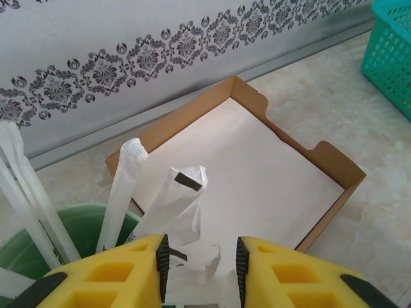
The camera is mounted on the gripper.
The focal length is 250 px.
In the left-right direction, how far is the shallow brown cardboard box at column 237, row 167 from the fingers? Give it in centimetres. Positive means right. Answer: 4.4
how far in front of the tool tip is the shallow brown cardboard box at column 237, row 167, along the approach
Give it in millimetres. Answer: 214
